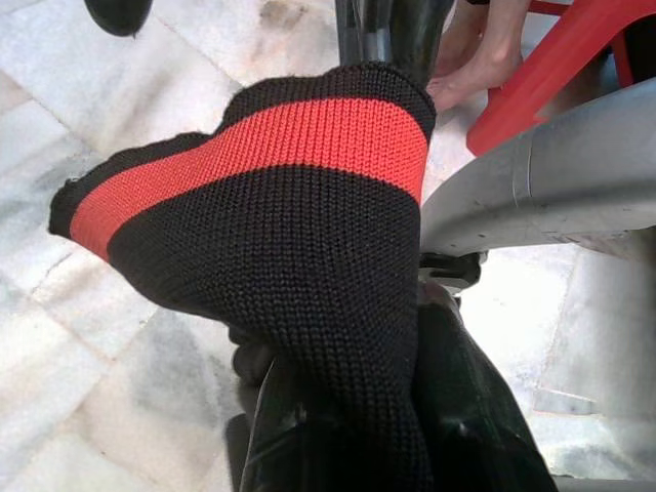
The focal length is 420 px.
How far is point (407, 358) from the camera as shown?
61 millimetres

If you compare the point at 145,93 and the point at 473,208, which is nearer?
the point at 473,208

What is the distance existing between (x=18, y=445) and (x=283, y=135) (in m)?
0.858

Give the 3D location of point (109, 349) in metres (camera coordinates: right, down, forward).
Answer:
(-0.388, 0.180, 0.727)

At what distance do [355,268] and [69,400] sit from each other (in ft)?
2.695

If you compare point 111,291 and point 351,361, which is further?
point 111,291

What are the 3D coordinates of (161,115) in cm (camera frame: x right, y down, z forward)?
(-35.1, -26.8, 85.8)

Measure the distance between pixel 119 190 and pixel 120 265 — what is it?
16 millimetres

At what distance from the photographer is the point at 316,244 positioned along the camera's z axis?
0.197 feet

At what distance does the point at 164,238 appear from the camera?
0.071 metres

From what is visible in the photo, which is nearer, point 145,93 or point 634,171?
point 634,171

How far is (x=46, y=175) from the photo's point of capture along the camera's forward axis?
801mm

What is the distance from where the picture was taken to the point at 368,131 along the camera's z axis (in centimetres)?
6.8

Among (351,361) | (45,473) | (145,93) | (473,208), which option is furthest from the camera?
(145,93)

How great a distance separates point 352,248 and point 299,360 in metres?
0.017

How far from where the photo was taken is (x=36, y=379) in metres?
0.705

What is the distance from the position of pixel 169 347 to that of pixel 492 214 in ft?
1.978

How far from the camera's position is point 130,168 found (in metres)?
0.093

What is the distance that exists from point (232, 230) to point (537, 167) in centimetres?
30.4

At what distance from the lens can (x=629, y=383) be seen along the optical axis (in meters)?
0.855

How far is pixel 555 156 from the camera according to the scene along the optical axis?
0.298m

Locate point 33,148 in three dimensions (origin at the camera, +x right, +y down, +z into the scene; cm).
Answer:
(-58.3, -19.0, 81.3)

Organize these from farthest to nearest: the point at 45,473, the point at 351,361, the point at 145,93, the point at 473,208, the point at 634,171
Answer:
the point at 145,93 > the point at 45,473 > the point at 473,208 > the point at 634,171 > the point at 351,361
